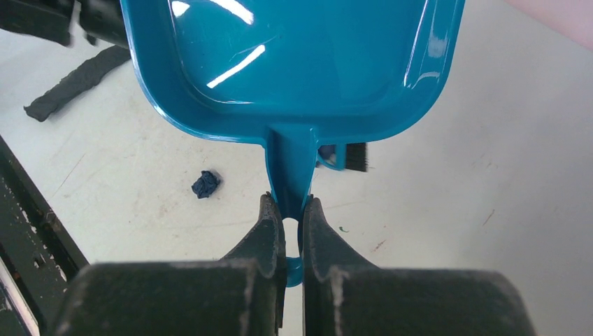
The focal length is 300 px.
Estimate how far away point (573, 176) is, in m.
0.38
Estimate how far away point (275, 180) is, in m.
0.13
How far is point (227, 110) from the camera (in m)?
0.13
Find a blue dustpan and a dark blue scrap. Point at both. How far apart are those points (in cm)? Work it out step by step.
Blue dustpan: pixel (291, 76), depth ≈ 12.8 cm
Dark blue scrap: pixel (206, 183), depth ≈ 38.8 cm
Difference in the image plane ≈ 13.0 cm
Depth difference = 38.8 − 12.8 = 26.0 cm
Total distance = √(difference in the image plane² + depth difference²) = √(13.0² + 26.0²) = 29.1 cm
